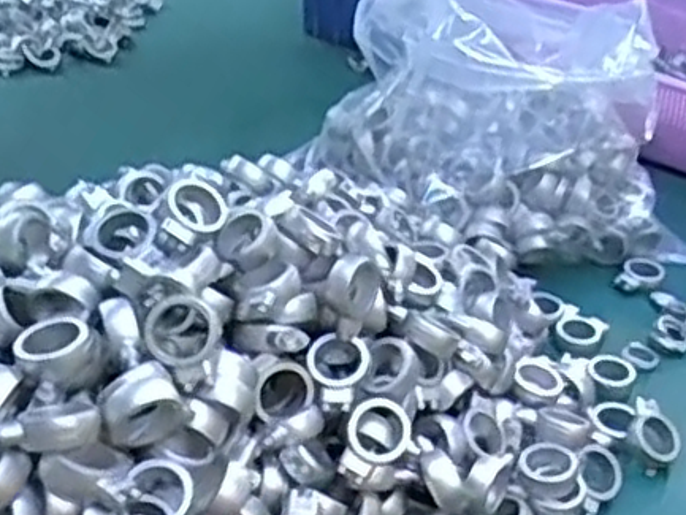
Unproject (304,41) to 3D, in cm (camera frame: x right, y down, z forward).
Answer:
(-3.4, -20.1, 96.0)

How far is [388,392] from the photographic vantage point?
1.430 feet

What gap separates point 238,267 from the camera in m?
0.422

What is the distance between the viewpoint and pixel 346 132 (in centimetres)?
63.8

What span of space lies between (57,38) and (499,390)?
545mm

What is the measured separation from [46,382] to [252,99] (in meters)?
0.541

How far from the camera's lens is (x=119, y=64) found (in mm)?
862

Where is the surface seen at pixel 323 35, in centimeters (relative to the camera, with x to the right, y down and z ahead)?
(-1.6, -20.2, 93.8)

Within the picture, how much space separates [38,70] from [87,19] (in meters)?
0.092

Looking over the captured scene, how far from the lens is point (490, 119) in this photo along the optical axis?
25.91 inches

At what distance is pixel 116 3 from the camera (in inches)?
36.99

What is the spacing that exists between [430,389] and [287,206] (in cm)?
10.2

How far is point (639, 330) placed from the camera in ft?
1.877

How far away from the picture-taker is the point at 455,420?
0.449m

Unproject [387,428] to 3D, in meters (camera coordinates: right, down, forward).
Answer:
(0.019, 0.070, 0.424)

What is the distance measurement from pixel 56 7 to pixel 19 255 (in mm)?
540

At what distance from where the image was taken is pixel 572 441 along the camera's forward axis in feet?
1.495
